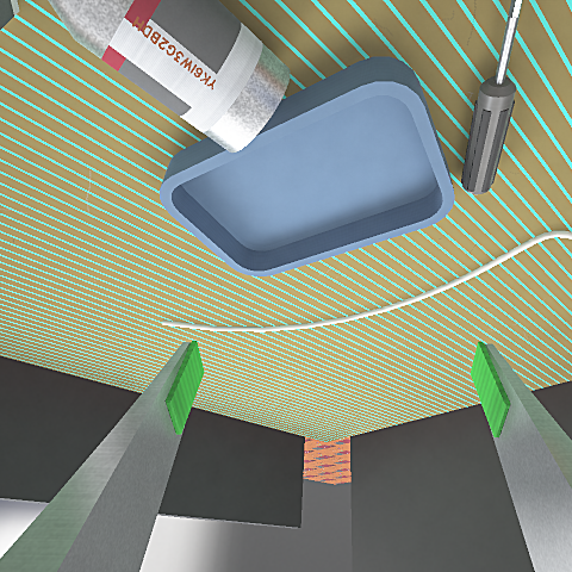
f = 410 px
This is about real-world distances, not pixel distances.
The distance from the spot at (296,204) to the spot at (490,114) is 122mm.
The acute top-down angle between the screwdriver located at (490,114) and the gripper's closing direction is 84 degrees.
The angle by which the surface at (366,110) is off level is 0 degrees.
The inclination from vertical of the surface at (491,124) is 83 degrees.
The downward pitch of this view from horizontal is 34 degrees.
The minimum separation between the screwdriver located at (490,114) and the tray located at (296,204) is 6mm.
